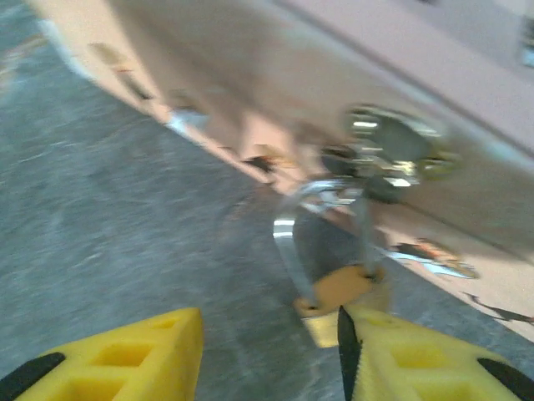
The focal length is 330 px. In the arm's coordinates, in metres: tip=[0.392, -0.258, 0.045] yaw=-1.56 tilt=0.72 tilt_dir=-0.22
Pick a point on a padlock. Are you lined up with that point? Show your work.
Padlock: pixel (331, 291)
Going straight down, the gripper lands at: (252, 313)
Offset right in the image ≈ 0.023 m
Offset up in the image ≈ 0.009 m
Image right, in the arm's axes = (cos(yaw), sin(yaw)) = (cos(-1.56), sin(-1.56)) = (0.011, -1.000)
Image up, in the arm's axes = (-sin(yaw), cos(yaw)) = (1.000, 0.011)
Move = offset right · image right + offset up · image up = 0.023 · (0.011, -1.000) + 0.009 · (1.000, 0.011) = (0.009, -0.023) m
Target = tip + move = (0.392, -0.258) + (0.009, -0.023) = (0.401, -0.281) m
Length of the move = √(0.009² + (-0.023)²) = 0.025 m
Lined up (within 0.02 m)? 0.025 ≥ 0.02, so no
